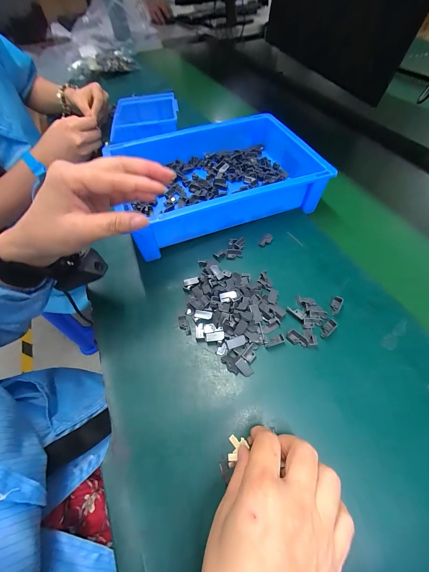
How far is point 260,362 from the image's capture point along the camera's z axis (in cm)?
24.7

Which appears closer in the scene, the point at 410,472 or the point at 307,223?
the point at 410,472

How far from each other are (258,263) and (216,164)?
22.2cm

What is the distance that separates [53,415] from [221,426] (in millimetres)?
224

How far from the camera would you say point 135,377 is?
0.25m

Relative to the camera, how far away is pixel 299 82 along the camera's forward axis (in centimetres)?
78.4

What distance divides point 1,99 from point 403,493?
2.819ft

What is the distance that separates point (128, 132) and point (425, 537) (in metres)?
0.63

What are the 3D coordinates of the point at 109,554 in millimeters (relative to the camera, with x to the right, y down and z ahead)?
(-105, 270, 227)

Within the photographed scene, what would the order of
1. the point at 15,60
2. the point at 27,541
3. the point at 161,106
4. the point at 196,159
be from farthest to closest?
1. the point at 15,60
2. the point at 161,106
3. the point at 196,159
4. the point at 27,541

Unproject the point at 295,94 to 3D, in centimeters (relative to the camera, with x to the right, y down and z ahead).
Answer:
(29.9, -71.2, 83.9)

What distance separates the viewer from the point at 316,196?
13.61 inches

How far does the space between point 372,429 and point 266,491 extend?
0.447ft

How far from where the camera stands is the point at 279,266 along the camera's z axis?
30.9 cm

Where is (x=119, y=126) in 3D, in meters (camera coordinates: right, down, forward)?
(-0.176, -0.295, 0.418)

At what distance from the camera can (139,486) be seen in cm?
20.0

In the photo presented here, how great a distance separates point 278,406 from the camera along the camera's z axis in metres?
0.23

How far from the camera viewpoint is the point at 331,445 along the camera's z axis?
0.21 meters

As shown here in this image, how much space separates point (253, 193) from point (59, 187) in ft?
0.70

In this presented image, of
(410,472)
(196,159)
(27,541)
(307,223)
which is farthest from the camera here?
(196,159)

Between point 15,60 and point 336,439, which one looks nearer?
point 336,439

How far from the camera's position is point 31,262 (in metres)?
0.21

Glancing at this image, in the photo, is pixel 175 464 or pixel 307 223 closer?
pixel 175 464
